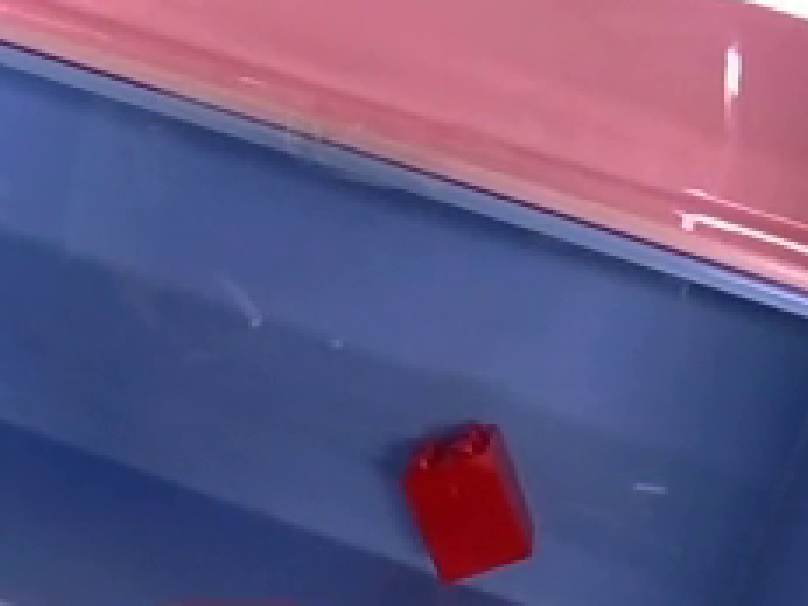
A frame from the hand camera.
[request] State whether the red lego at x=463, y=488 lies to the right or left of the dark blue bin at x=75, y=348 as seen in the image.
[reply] right
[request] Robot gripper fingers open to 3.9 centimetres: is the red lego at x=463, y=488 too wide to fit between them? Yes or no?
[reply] No
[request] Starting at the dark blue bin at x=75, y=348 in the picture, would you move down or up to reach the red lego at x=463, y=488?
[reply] down
